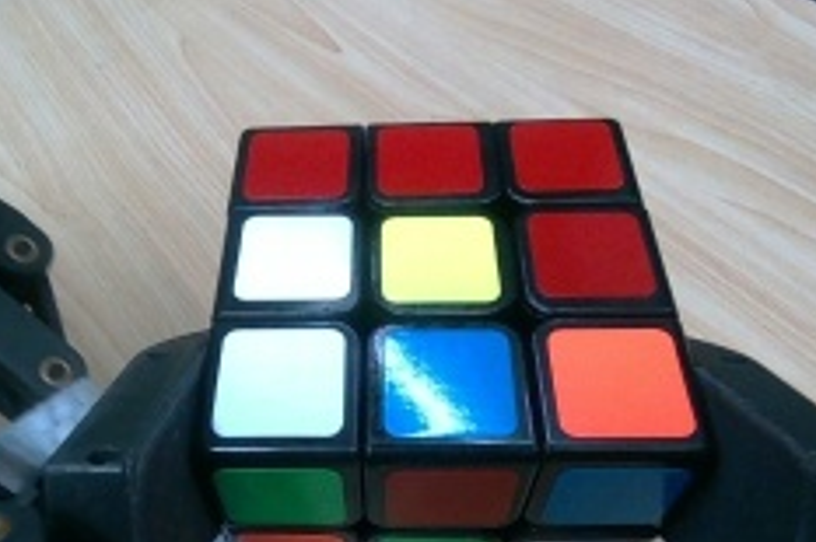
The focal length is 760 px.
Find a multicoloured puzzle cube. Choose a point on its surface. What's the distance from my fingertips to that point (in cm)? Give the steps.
Where the fingertips would meet: pixel (419, 400), depth ≈ 11.2 cm
Multicoloured puzzle cube: pixel (457, 428), depth ≈ 7.2 cm
Forward = object depth - fingertip depth = 7.2 - 11.2 = -4.0 cm
Right of the fingertips ≈ 0.0 cm
Down from the fingertips ≈ 0.0 cm
Total distance = sqrt(forward^2 + right^2 + down^2) = sqrt((-4.0)^2 + 0.0^2 + 0.0^2) = 4.0 cm
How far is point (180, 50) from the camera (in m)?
0.349
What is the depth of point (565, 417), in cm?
7.2
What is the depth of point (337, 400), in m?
0.074
